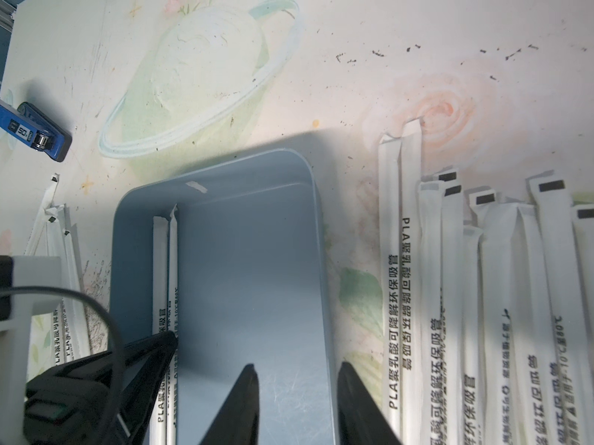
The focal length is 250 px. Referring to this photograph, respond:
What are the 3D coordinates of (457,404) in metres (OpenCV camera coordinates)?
(0.091, 0.097, 0.143)

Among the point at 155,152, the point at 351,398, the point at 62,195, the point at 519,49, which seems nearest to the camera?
the point at 351,398

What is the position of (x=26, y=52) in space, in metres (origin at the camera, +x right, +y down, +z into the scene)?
(-0.472, -0.276, 0.425)

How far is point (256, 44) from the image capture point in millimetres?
248

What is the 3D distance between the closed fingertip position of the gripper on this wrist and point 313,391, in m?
0.10

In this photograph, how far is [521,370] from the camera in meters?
0.14

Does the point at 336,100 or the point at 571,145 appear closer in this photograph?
the point at 571,145

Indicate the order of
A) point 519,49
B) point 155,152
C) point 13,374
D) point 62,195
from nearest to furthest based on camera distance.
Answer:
1. point 13,374
2. point 519,49
3. point 155,152
4. point 62,195

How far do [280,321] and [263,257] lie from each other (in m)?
0.05

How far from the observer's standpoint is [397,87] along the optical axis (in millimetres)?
194

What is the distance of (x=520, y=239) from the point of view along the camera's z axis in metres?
0.15

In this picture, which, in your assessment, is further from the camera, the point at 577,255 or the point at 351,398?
the point at 577,255

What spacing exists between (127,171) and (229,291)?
193 millimetres

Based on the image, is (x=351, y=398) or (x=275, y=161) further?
(x=275, y=161)

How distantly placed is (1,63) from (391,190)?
0.74 metres

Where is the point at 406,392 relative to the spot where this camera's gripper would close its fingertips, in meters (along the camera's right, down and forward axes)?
(0.071, 0.046, 0.062)

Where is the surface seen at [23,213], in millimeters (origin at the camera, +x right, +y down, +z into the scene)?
(-400, -13, 350)

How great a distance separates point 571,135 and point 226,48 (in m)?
0.28

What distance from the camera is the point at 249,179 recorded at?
204 millimetres

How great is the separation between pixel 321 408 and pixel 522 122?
220 millimetres

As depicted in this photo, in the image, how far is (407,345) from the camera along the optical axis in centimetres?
16.1

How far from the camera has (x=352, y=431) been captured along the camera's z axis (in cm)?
6.8

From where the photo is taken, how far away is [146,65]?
0.30 m

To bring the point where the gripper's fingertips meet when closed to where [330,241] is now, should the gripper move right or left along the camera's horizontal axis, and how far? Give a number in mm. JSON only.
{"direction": "right", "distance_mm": 28}

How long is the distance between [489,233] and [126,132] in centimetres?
36.8

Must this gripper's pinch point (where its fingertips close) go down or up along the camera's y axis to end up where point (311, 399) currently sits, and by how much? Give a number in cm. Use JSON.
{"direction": "down", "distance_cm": 6.6}

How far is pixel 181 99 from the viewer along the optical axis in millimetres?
274
